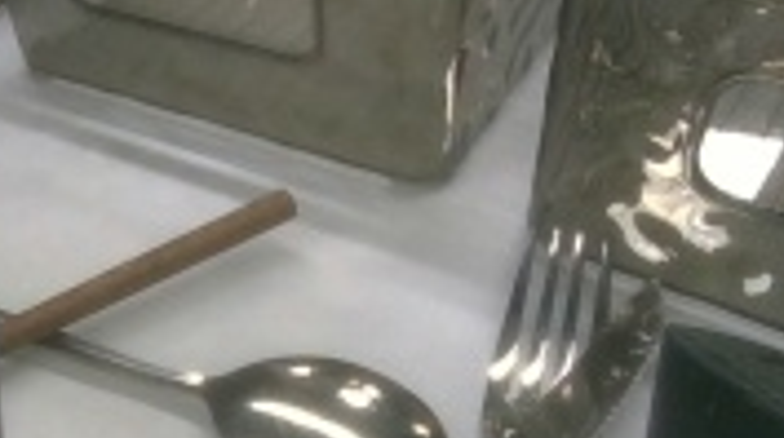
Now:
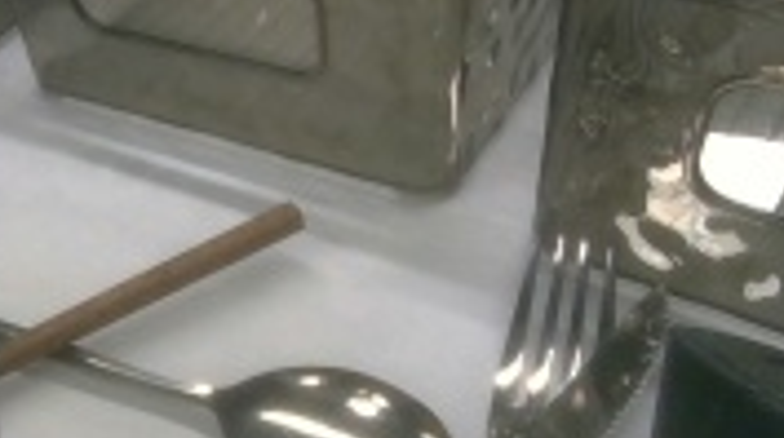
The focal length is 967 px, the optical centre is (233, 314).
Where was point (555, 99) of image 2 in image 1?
[554, 89]
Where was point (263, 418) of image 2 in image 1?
[255, 408]
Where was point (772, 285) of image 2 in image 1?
[765, 280]
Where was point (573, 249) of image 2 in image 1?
[569, 242]
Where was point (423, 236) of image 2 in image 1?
[415, 226]
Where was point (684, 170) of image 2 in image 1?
[683, 164]
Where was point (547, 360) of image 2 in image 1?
[541, 353]
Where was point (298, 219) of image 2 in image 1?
[292, 206]
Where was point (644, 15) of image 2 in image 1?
[647, 6]
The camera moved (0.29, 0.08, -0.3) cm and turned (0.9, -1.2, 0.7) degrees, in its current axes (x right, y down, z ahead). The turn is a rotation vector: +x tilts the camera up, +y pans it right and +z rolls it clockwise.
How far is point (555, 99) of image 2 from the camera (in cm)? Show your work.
Same point in image 1: (554, 89)
Lens distortion: small
Corrected for the turn = (554, 89) rotated by (-0.9, 1.2, -0.7) degrees = (573, 99)
Parallax in x = 573 − 555 = 18 px
Pixels from centre = 573 − 233 = 340 px
Depth = (focal length × move right − pixels from centre × move ahead) ÷ parallax = (967 × 0.29 − 340 × (-0.3)) ÷ 18 = (280.43 − (-102)) ÷ 18 = 382.43 ÷ 18 = 21.2 cm
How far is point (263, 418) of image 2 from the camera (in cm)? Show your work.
Same point in image 1: (255, 408)
Lens distortion: small
Corrected for the turn = (255, 408) rotated by (-0.9, 1.2, -0.7) degrees = (277, 423)
Parallax in x = 277 − 263 = 14 px
Pixels from centre = 277 − 233 = 44 px
Depth = (focal length × move right − pixels from centre × move ahead) ÷ parallax = (967 × 0.29 − 44 × (-0.3)) ÷ 14 = (280.43 − (-13.2)) ÷ 14 = 293.63 ÷ 14 = 21.0 cm
